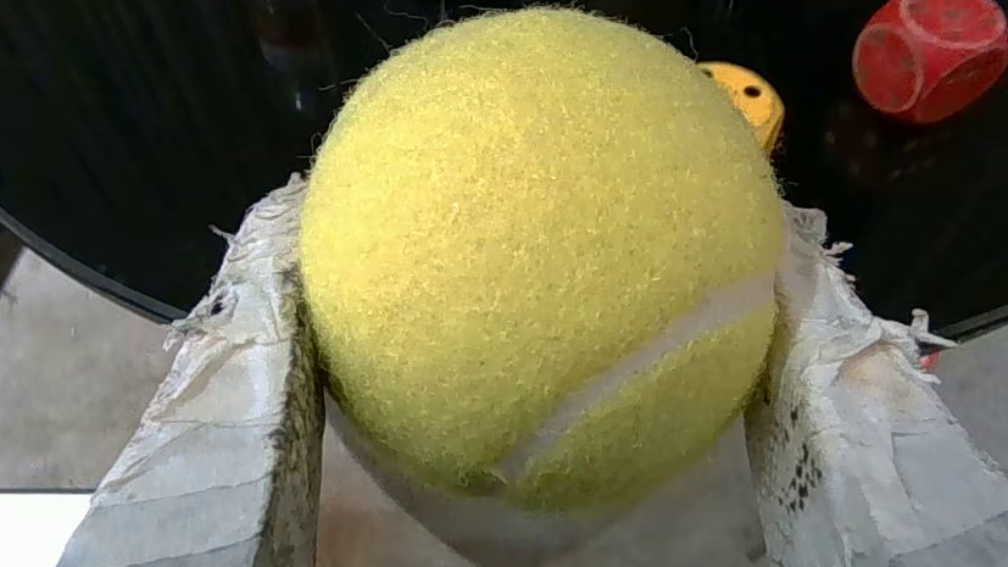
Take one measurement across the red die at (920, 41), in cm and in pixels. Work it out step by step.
Actual span ~ 6.6 cm
Edge pixels: (883, 4), (978, 99)
Apparent span = sqrt((978 - 883)**2 + (99 - 4)**2) = 134 px
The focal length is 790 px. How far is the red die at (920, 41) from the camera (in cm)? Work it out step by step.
Distance from the camera = focal length * actual span / apparent span = 790 * 6.6 / 134 = 38.9 cm
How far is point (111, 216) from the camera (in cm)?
38.7
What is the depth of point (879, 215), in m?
0.364
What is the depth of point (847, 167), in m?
0.380
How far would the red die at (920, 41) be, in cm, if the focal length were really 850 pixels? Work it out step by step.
Distance from the camera = focal length * actual span / apparent span = 850 * 6.6 / 134 = 41.9 cm
